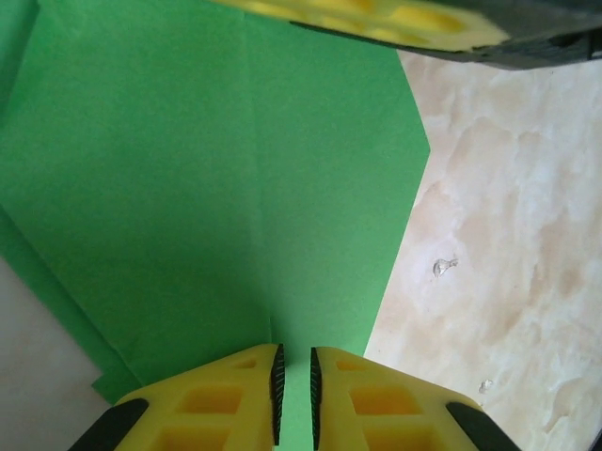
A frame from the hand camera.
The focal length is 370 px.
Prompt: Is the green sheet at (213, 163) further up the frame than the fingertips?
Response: Yes.

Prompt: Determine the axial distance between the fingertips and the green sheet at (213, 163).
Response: Roughly 0.7 cm ahead of the tips.

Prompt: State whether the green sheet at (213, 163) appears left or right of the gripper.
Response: Going by the photo, left.

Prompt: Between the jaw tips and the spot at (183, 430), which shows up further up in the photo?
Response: The jaw tips are further up in the photo.

